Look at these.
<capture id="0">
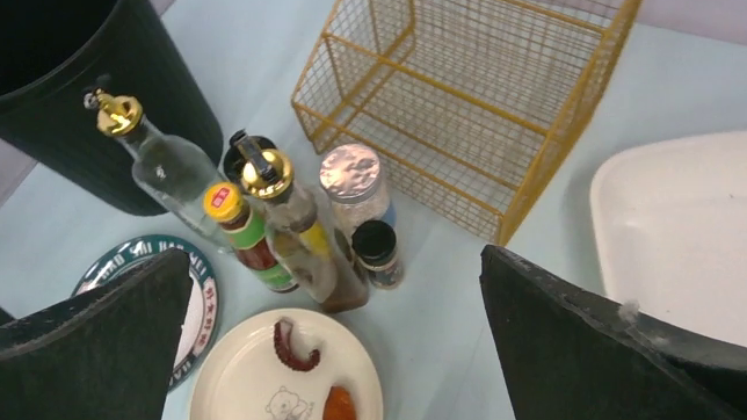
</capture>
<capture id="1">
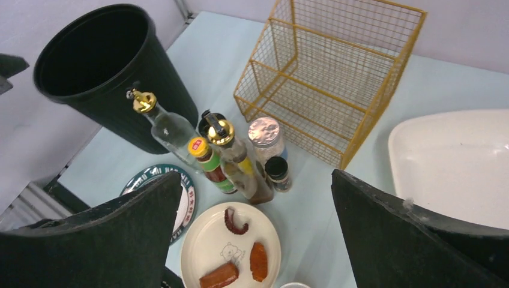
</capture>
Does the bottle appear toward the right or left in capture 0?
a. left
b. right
a
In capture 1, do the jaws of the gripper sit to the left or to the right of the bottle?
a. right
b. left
a
